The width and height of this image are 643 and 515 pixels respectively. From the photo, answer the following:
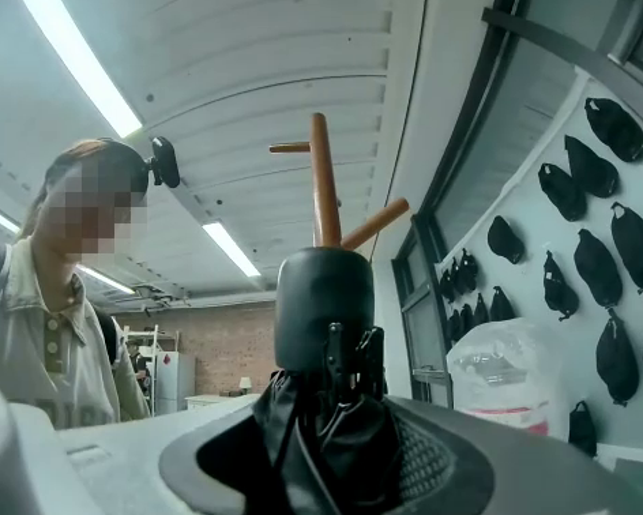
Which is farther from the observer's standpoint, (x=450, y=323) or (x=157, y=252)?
(x=157, y=252)

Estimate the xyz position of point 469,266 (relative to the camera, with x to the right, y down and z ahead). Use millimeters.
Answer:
(923, 26, 1139)

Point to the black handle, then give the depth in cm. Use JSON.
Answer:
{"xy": [324, 304], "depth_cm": 9.1}

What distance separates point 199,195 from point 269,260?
145.7cm

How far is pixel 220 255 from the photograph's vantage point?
9.201 feet

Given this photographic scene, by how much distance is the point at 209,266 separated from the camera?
9.966ft

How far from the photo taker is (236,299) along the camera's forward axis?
361.3 centimetres

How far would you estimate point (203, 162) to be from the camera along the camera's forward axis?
1582 mm

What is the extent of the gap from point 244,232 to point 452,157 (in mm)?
2214

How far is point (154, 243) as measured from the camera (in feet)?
7.772

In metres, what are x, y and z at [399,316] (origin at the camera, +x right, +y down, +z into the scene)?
(0.968, 0.707, 2.366)

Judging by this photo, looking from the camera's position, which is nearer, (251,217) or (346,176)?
(346,176)

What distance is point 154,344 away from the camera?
280.9 cm

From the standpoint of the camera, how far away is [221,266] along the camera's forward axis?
308.6cm

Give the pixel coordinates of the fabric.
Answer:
(324,491)

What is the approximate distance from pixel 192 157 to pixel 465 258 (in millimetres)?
2161

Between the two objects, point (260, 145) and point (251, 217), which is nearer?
point (260, 145)

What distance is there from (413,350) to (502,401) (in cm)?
214.3

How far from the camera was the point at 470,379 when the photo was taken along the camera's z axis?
0.332m
